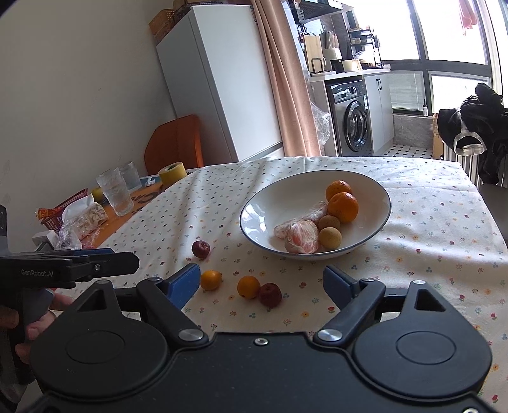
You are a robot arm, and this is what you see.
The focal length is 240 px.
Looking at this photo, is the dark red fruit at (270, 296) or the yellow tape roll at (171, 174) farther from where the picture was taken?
The yellow tape roll
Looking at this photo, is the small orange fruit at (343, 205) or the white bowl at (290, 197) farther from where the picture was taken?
The white bowl
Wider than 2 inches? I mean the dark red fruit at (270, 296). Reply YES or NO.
NO
